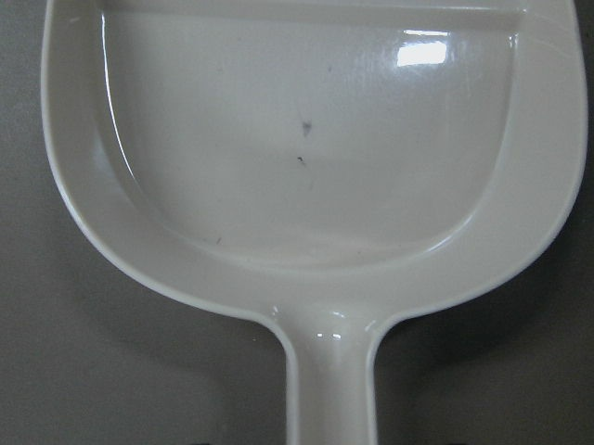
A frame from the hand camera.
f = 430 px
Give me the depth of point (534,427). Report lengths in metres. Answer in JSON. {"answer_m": 0.215}
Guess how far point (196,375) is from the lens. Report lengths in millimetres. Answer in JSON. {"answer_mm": 206}
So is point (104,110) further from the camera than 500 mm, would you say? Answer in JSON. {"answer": false}
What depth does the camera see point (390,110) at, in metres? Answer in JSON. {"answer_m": 0.214}
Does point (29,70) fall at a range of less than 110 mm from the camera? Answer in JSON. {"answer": false}
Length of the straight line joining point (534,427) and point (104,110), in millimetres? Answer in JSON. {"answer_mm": 263}
